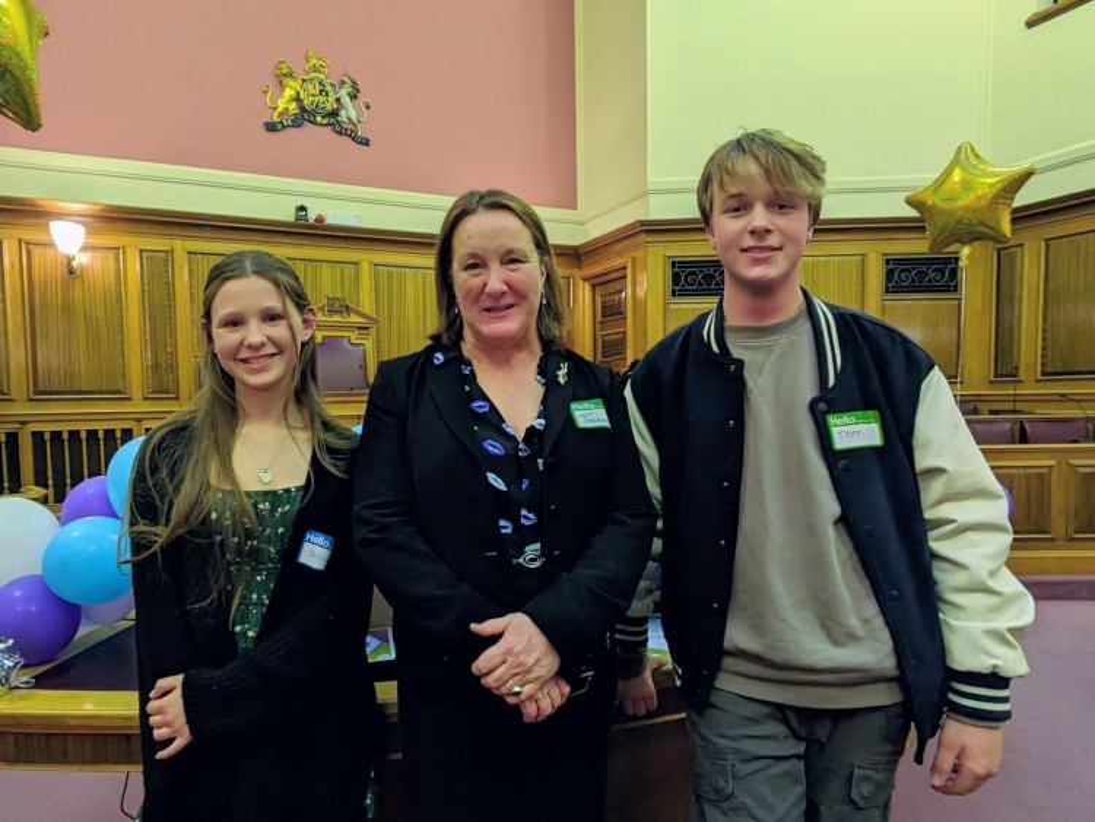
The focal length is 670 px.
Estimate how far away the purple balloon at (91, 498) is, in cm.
210.7
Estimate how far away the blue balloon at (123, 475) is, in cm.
200.2
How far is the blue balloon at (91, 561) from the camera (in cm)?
167.1
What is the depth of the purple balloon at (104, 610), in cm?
180.9
